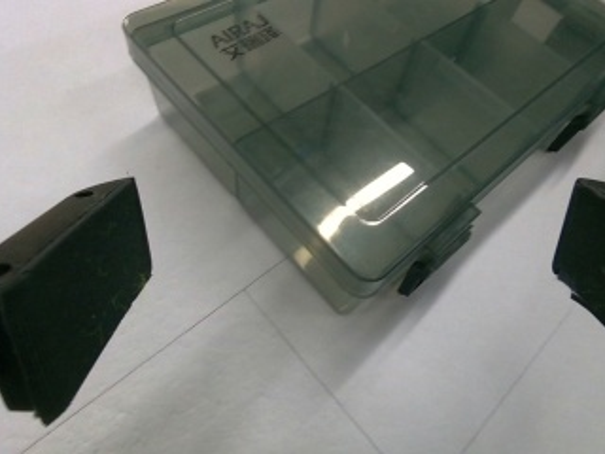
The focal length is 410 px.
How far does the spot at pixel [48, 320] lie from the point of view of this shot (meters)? approx. 0.063 meters
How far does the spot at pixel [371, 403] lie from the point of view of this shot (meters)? approx. 0.140 meters
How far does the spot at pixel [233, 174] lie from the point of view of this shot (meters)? approx. 0.156 meters
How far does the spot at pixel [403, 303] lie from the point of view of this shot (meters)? approx. 0.159 meters
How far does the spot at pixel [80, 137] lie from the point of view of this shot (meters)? approx. 0.182 meters
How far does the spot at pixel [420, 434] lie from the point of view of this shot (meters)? approx. 0.137 meters
